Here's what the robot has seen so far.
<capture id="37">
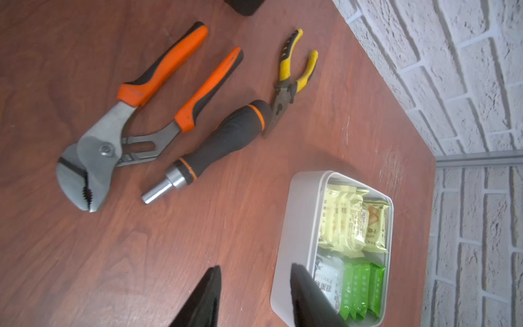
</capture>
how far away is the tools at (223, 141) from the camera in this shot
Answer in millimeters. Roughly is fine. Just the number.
181
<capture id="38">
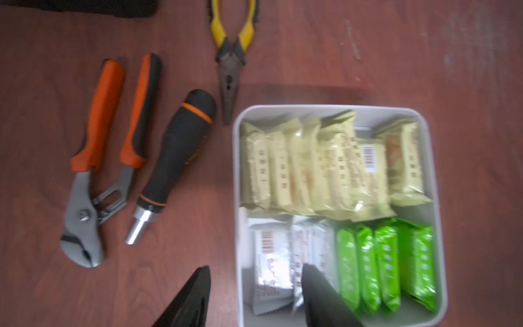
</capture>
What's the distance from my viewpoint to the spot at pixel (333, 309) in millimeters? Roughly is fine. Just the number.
63
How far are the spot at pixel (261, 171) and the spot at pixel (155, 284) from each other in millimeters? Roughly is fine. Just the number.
154
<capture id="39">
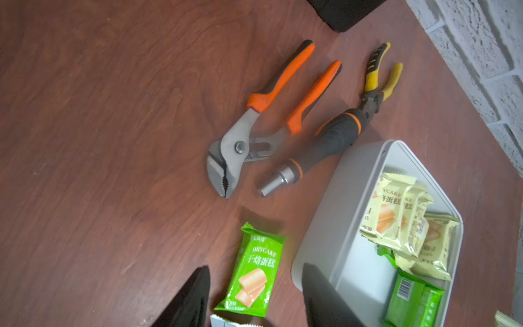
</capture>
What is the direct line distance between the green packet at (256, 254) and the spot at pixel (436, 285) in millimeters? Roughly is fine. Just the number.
255
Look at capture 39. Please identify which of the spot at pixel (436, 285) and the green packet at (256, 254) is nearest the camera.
green packet at (256, 254)
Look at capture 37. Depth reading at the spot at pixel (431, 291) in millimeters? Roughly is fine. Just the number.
553
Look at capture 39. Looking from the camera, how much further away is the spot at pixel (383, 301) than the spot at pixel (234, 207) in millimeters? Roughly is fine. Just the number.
78
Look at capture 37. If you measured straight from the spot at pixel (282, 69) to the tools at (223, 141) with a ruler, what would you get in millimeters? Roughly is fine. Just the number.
140
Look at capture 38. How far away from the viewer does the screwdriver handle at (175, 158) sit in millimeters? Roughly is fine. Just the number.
172
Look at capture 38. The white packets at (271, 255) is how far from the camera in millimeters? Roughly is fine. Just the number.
185
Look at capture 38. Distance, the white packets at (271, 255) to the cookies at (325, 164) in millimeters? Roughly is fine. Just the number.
101
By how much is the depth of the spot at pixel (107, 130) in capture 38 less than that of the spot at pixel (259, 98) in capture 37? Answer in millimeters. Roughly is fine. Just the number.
54
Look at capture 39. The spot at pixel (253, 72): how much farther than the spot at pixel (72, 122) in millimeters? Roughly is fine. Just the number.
61
